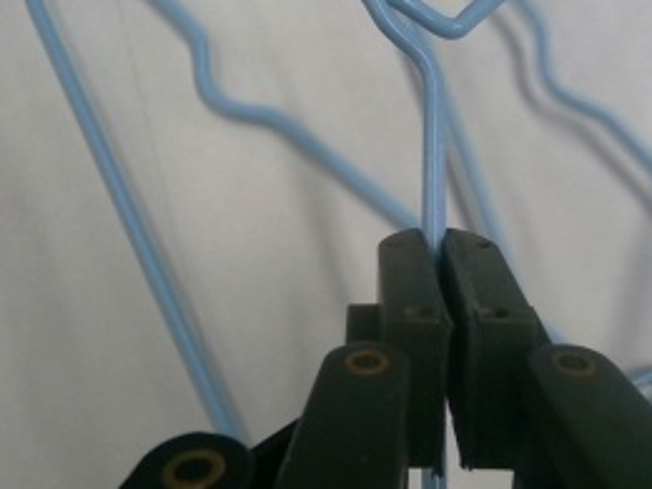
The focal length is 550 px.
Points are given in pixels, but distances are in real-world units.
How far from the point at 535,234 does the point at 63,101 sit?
0.147 metres

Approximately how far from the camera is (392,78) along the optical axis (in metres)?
0.175

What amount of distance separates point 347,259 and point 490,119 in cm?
6.6

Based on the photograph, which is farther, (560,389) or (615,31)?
(615,31)

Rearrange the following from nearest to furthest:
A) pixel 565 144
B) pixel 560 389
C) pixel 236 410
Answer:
pixel 560 389, pixel 236 410, pixel 565 144

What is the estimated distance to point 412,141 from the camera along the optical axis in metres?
0.170

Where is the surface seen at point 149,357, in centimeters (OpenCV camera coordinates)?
(-4.7, 3.1, 15.2)

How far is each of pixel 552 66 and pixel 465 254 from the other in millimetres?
115

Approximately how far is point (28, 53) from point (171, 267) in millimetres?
80

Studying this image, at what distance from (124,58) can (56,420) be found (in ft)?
0.347

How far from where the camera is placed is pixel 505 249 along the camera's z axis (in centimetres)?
16.1

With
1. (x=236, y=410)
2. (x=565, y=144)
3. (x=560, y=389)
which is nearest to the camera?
(x=560, y=389)

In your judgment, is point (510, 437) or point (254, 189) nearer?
point (510, 437)

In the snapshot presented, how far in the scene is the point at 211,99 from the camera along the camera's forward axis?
0.559ft

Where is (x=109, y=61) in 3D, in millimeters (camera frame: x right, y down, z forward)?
(-65, -56, 174)

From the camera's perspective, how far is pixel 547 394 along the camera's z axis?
0.064m

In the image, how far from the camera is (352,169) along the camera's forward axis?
0.543 ft

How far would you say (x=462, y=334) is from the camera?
7.9 centimetres

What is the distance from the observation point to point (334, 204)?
16.4 centimetres

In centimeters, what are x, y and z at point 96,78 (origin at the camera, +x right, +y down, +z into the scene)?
(-6.8, -5.0, 17.2)

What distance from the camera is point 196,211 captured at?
163mm

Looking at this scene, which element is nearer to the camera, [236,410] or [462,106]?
[236,410]

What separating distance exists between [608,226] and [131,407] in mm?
149
